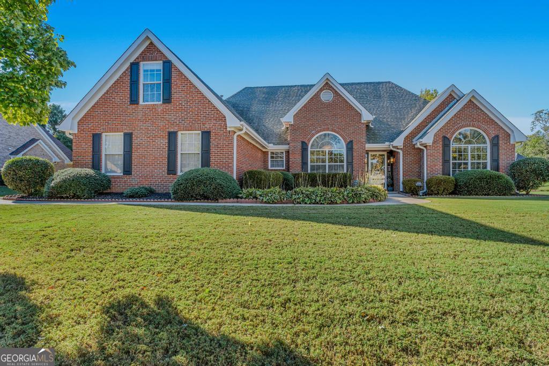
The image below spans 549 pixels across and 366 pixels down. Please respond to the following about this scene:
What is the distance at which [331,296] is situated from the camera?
2650 millimetres

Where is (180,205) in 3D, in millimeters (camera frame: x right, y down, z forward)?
(-2868, 686, 8156)

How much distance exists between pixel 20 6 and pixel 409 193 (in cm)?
1540

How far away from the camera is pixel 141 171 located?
470 inches

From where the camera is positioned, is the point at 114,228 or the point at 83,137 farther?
the point at 83,137

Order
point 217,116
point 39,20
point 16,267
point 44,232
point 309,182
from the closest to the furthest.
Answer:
point 16,267
point 44,232
point 39,20
point 217,116
point 309,182

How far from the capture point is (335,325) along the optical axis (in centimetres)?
223

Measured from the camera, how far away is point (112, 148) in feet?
40.0

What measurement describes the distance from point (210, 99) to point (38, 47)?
6.41m

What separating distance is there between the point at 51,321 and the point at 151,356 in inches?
44.1

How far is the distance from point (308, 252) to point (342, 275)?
0.80m

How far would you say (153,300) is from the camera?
2.62 meters

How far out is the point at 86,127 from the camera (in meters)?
12.1

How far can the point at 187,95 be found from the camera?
1173cm

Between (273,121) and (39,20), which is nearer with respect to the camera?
(39,20)

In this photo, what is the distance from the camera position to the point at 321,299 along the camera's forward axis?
2.60m

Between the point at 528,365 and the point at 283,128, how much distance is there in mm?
15764

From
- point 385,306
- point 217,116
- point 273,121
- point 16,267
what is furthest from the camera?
point 273,121

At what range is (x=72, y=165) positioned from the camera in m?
12.4

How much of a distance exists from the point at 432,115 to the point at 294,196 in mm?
10887

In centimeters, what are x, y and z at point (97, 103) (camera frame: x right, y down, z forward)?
(-795, -360, 1205)

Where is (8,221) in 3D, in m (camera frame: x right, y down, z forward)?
(-5.53, 0.80, 5.57)

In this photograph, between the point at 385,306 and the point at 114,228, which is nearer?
the point at 385,306
